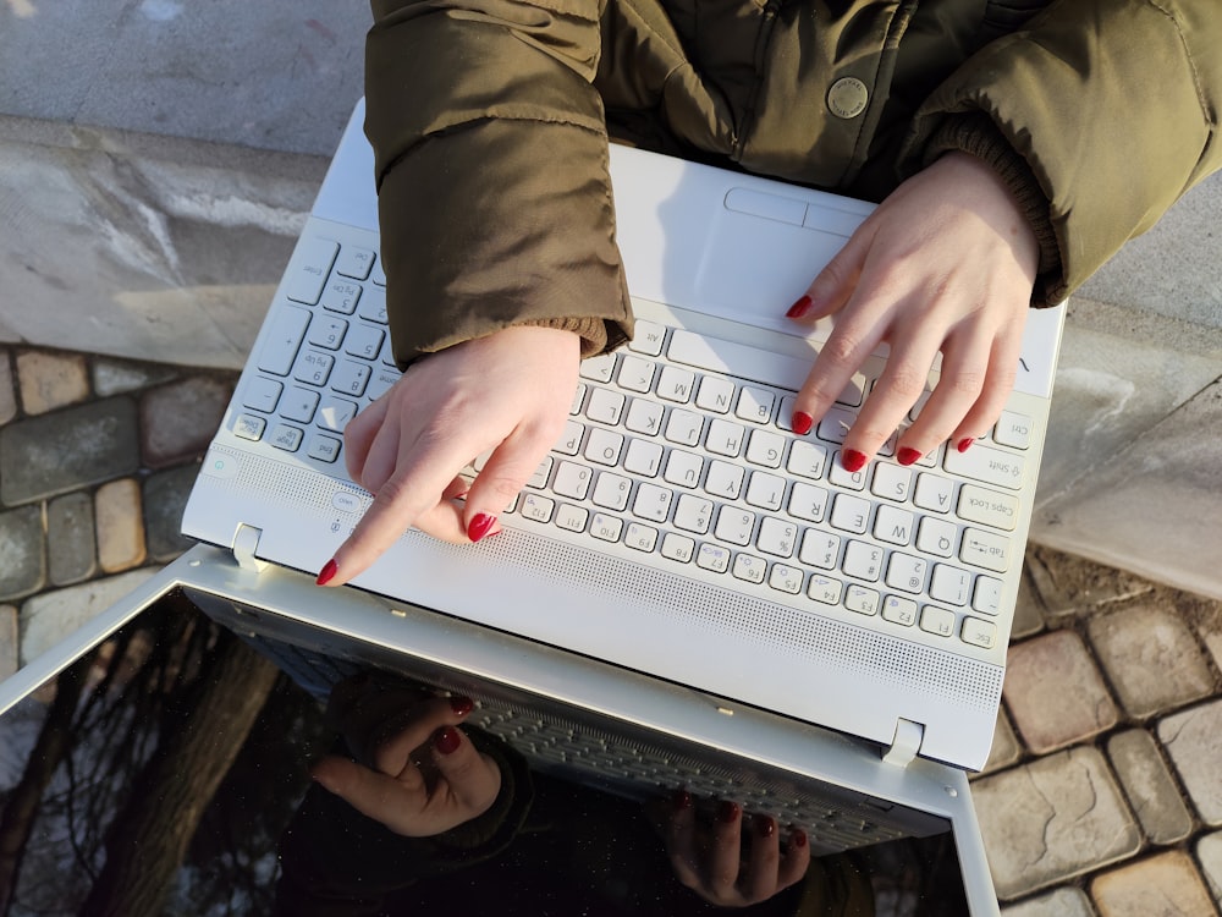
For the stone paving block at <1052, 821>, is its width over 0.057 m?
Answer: Yes.
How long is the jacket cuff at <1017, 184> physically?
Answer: 0.090 m or so.
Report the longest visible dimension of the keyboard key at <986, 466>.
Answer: Around 0.037 m, longest side.
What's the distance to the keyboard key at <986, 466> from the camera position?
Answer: Estimated at 0.508 m.
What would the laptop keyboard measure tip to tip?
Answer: Roughly 0.347 m at its longest.
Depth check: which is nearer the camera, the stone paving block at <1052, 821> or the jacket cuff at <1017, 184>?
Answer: It's the jacket cuff.
